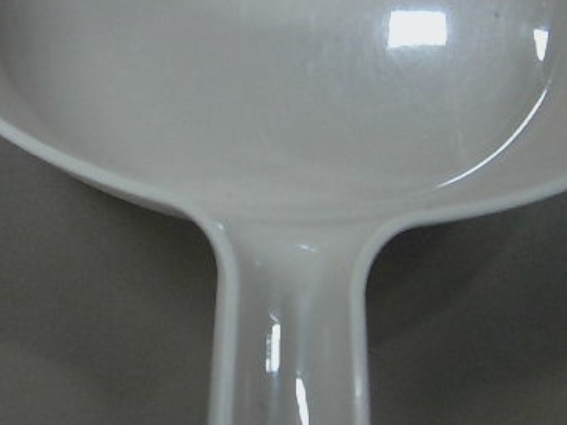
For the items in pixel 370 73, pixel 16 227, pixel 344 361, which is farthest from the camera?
pixel 370 73

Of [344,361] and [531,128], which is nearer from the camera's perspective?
[344,361]

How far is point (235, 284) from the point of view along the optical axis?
0.505 ft

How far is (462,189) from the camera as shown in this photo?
8.30 inches

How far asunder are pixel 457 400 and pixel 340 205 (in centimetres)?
6.6

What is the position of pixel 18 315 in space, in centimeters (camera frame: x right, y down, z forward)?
(-7.6, 3.0, 20.6)

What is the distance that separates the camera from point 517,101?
236mm

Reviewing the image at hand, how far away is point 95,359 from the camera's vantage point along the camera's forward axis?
0.677 ft

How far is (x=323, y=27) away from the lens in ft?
0.76

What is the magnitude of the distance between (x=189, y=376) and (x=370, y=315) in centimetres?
5.6

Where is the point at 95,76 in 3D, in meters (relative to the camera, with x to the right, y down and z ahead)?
(-0.058, -0.042, 0.218)

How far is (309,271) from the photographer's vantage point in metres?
0.16

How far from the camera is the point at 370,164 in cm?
22.5

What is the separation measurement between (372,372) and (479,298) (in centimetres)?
4.0

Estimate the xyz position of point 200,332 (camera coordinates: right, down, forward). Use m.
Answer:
(-0.024, 0.035, 0.212)

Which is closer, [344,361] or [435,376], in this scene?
[344,361]

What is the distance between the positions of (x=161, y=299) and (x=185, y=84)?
6.6cm

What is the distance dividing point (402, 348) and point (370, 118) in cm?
7.0

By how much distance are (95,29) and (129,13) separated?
0.039 ft

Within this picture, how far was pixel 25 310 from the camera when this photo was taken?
20.6 cm

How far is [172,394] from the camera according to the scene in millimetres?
208

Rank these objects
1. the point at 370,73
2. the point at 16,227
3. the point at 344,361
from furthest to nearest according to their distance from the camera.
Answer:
1. the point at 370,73
2. the point at 16,227
3. the point at 344,361

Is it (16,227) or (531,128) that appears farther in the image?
(531,128)
